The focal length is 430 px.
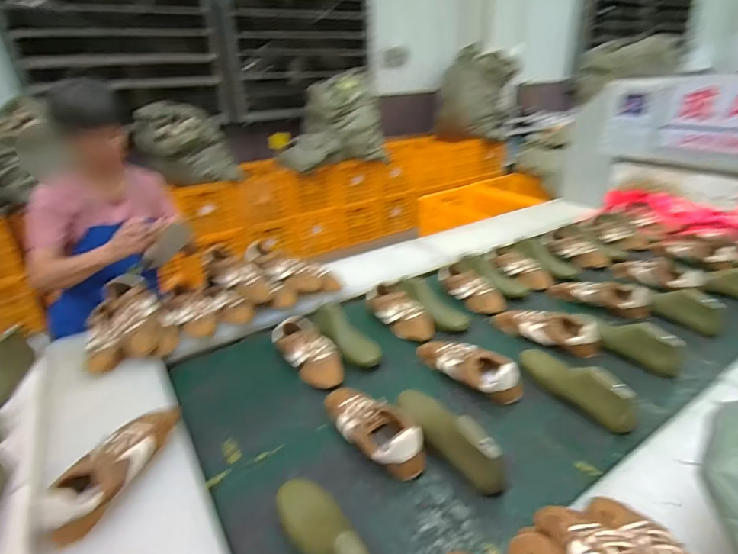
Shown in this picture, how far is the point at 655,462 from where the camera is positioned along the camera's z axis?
2.421ft

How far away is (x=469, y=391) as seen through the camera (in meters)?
0.974

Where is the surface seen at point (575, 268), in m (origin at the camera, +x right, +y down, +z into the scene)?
(0.747, -0.029, 1.553)

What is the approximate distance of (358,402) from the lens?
0.881m

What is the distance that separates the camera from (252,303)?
1.265 metres

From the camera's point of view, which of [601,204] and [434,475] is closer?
[434,475]

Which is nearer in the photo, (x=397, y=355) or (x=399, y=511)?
(x=399, y=511)

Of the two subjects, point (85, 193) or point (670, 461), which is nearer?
point (670, 461)

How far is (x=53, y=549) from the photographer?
1.974ft

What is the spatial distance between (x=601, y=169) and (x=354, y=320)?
4.735 ft

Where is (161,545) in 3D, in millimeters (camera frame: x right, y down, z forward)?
(-347, 447, 715)

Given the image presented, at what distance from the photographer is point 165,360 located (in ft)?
3.487

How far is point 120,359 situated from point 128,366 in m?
0.028

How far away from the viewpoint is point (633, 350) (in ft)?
3.359

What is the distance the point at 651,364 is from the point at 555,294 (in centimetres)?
39.2

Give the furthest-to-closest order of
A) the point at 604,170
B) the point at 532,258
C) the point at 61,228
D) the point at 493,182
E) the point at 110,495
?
1. the point at 493,182
2. the point at 604,170
3. the point at 532,258
4. the point at 61,228
5. the point at 110,495

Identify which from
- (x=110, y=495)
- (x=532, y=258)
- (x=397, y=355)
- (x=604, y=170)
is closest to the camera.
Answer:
(x=110, y=495)

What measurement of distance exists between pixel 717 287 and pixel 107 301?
5.689 feet

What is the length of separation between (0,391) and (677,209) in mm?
2380

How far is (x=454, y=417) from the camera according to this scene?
77.9cm

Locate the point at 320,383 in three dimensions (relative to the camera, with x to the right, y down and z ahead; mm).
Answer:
(-114, 251, 1012)

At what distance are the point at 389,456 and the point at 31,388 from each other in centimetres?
80.7

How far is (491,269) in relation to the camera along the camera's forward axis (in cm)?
143.3
